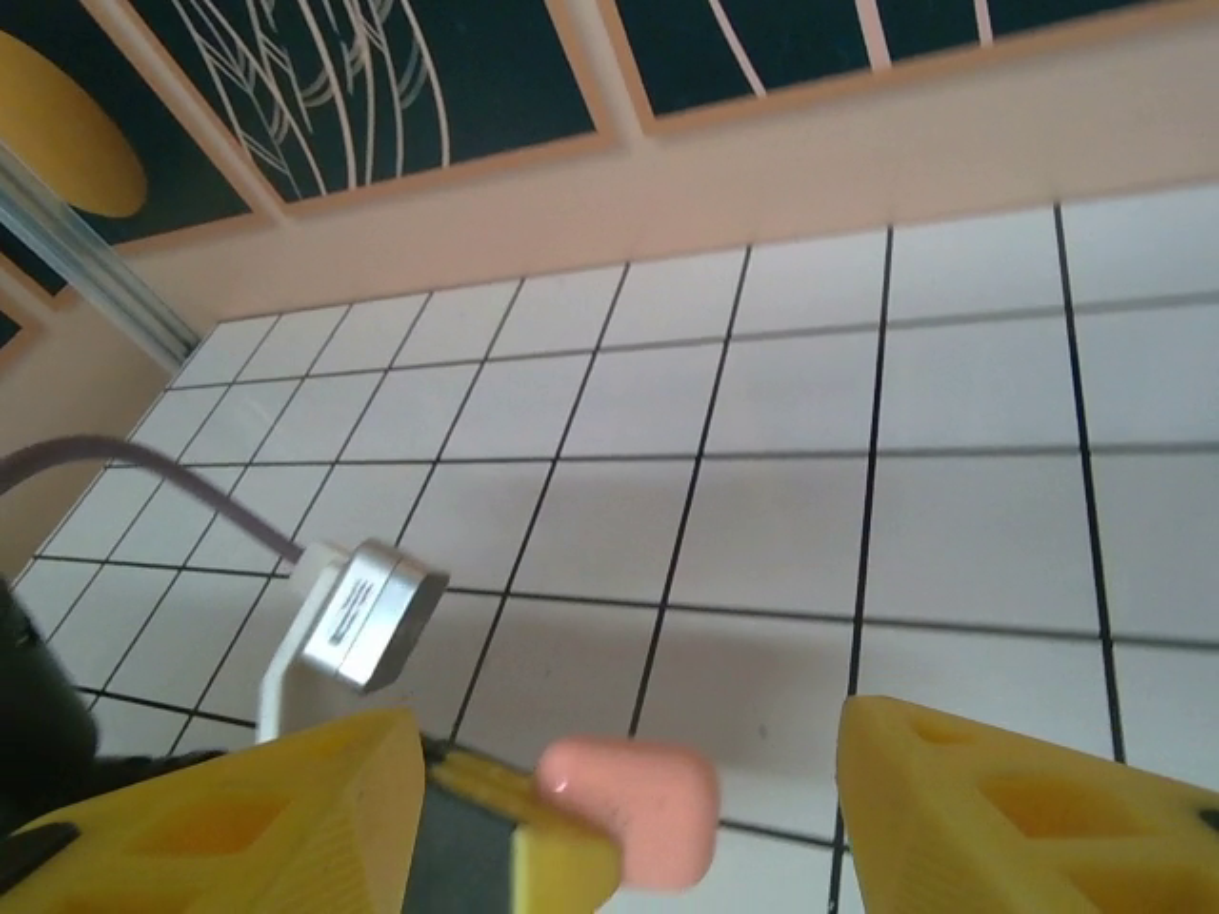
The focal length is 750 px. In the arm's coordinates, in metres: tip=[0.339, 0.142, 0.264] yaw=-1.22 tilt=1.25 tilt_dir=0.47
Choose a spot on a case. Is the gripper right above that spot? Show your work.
Case: pixel (629, 810)
Spot straight below the gripper: below the picture
Error right in the picture ≈ -0.048 m
Error up in the picture ≈ 0.043 m
Picture right, in the arm's axes = (cos(yaw), sin(yaw)) = (cos(-1.22), sin(-1.22)) = (0.344, -0.939)
Picture up, in the arm's axes = (-sin(yaw), cos(yaw)) = (0.939, 0.344)
Move = error right × picture right + error up × picture up = -0.048 × (0.344, -0.939) + 0.043 × (0.939, 0.344) = (0.024, 0.060) m
Goal = tip + move = (0.339, 0.142) + (0.024, 0.060) = (0.363, 0.202) m
Distance to move = √(0.024² + 0.060²) = 0.065 m
Lined up (within 0.02 m)? 0.065 ≥ 0.02, so no
